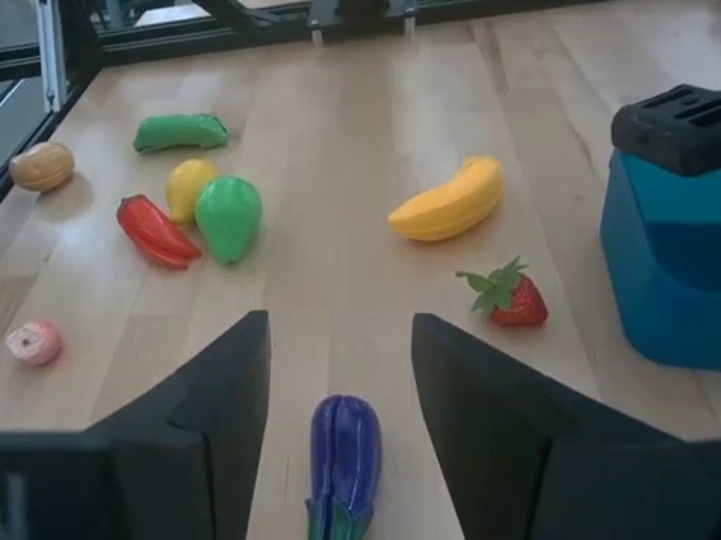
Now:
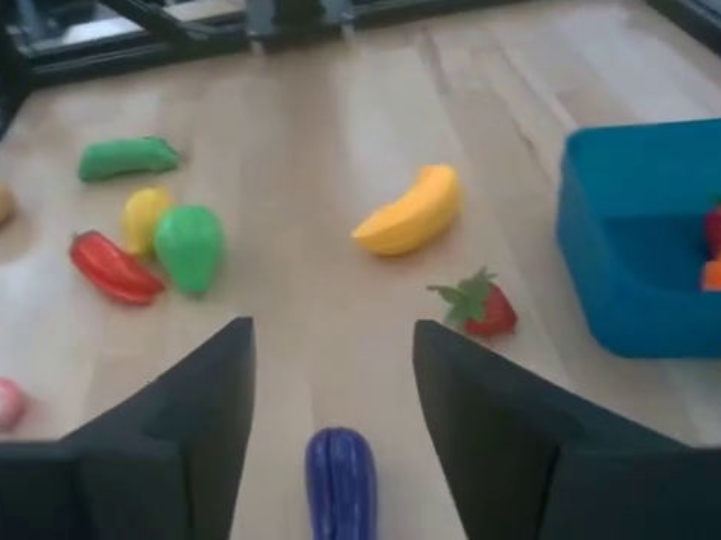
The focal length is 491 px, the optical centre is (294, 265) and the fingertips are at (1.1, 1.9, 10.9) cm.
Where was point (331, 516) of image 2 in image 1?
[332, 474]
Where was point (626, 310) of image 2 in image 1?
[664, 314]
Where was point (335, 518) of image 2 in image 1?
[335, 476]
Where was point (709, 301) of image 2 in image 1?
out of view
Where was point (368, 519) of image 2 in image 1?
[369, 479]
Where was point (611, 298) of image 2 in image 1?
[648, 300]
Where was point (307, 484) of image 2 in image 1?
[312, 444]
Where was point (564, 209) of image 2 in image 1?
[609, 210]
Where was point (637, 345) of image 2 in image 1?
[671, 349]
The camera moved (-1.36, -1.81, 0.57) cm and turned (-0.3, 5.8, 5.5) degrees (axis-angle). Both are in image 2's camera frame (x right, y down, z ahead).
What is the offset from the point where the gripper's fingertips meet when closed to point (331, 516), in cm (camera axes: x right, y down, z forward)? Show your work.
Same point in image 1: (332, 474)
Lens distortion: small
With the camera's turn undone = (332, 474) rotated by (0.3, -5.8, -5.5) degrees = (302, 468)
Disparity in y = 468 - 516 = -48 px
Pixels from centre = 468 - 265 = 203 px
Depth = (focal length * move down - pixels from centre * move ahead) / disparity = (491 * (-1.81) - 203 * 0.57) / (-48) = (-888.71 - 115.71) / (-48) = -1004.42 / (-48) = 20.9 cm
Right of the camera = (x - centre x) * depth / focal length = (331 - 294) * 20.9 / 491 = 1.6 cm
Down from the camera = (y - centre y) * depth / focal length = (516 - 265) * 20.9 / 491 = 10.7 cm
Offset = (right, down, depth) - fingertips = (1.6, 10.7, 20.9) - (1.1, 1.9, 10.9) = (0.5, 8.8, 10.0) cm
Would closing now pinch that exact spot? no
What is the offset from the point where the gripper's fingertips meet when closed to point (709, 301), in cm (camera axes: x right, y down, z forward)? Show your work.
Same point in image 1: out of view, so can't triangulate
Depth ≈ 22.4 cm
Right of the camera ≈ 19.3 cm
Down from the camera ≈ 1.7 cm
Offset = (right, down, depth) - fingertips = (19.3, 1.7, 22.4) - (1.1, 1.9, 10.9) = (18.2, -0.2, 11.5) cm
Would closing now pinch that exact spot? no
